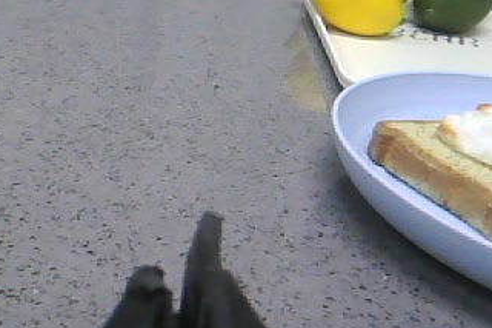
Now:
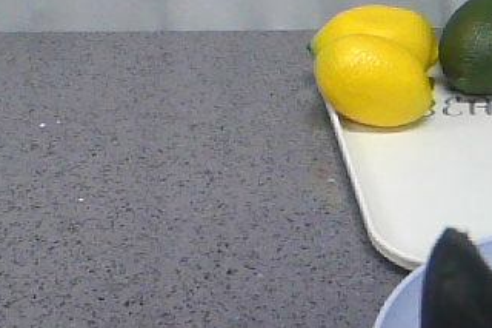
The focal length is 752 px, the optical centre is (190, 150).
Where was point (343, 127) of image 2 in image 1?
[325, 27]
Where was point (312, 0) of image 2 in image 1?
out of view
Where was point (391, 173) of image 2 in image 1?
[361, 59]
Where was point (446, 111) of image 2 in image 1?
[413, 36]
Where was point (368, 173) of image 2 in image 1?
[341, 56]
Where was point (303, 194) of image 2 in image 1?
[284, 59]
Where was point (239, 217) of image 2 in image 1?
[227, 62]
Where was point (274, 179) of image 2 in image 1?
[260, 48]
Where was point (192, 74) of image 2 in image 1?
out of view
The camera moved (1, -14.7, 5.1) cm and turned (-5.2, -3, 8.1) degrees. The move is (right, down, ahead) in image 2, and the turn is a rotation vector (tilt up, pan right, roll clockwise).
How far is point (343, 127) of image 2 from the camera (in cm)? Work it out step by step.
In image 1: (325, 27)
Lens distortion: small
With the camera's turn undone = (325, 27) rotated by (5.2, 3, -8.1) degrees = (345, -67)
Disparity in y = -67 - 127 = -194 px
Pixels from centre = -67 - 150 = -217 px
Depth = (focal length * move down - pixels from centre * move ahead) / disparity = (752 * (-14.7) - (-217) * 5.1) / (-194) = (-11054.4 - (-1106.7)) / (-194) = -9947.7 / (-194) = 51.3 cm
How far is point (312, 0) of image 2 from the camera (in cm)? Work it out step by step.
In image 1: out of view, so can't triangulate
Depth by eye: about 68.5 cm
